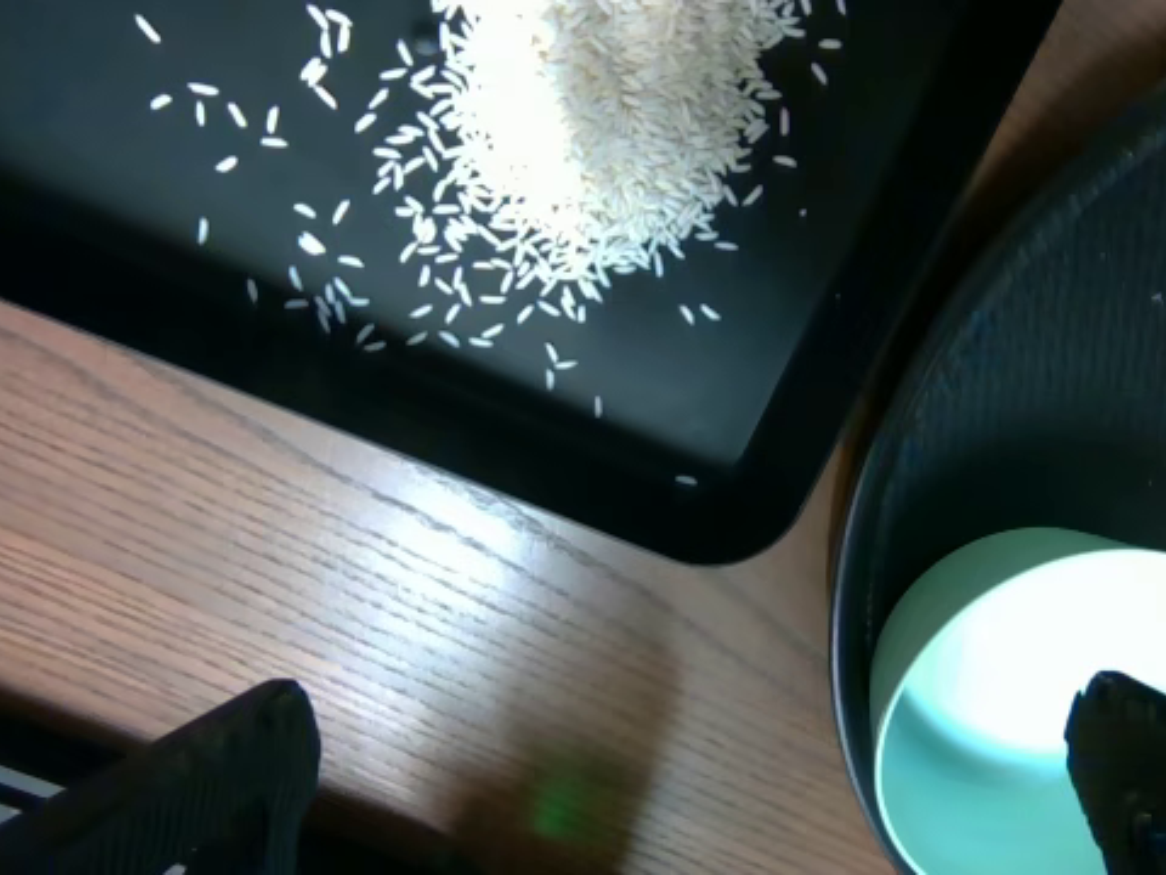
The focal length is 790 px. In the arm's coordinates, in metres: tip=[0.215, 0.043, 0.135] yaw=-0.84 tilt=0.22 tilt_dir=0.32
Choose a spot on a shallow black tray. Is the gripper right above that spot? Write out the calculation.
Shallow black tray: at (66, 183)
Where the gripper would land: (650, 427)
Error right in the picture ≈ -0.152 m
Error up in the picture ≈ 0.069 m
Picture right, in the arm's axes = (cos(yaw), sin(yaw)) = (cos(-0.84), sin(-0.84)) = (0.667, -0.745)
Picture up, in the arm's axes = (-sin(yaw), cos(yaw)) = (0.745, 0.667)
Move = error right × picture right + error up × picture up = -0.152 × (0.667, -0.745) + 0.069 × (0.745, 0.667) = (-0.050, 0.159) m
Goal = tip + move = (0.215, 0.043) + (-0.050, 0.159) = (0.165, 0.202) m
Distance to move = √((-0.050)² + 0.159²) = 0.167 m
Lined up (within 0.02 m)? 0.167 ≥ 0.02, so no
